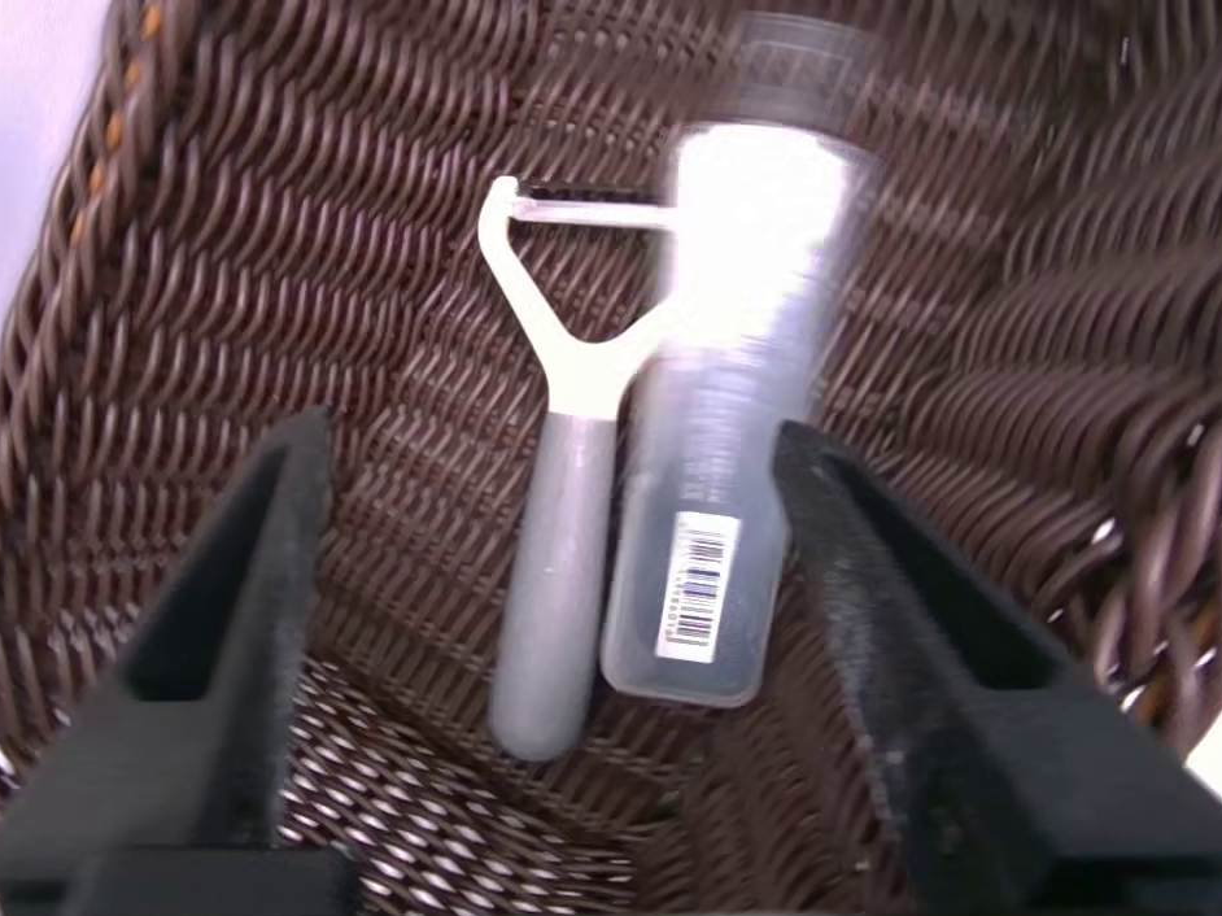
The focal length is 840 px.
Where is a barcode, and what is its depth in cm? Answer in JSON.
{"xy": [699, 570], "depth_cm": 18.6}
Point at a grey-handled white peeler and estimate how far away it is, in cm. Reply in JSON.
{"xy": [557, 520], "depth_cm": 20.0}
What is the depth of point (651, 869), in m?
0.201
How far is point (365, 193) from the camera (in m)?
0.202
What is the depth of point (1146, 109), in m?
0.149
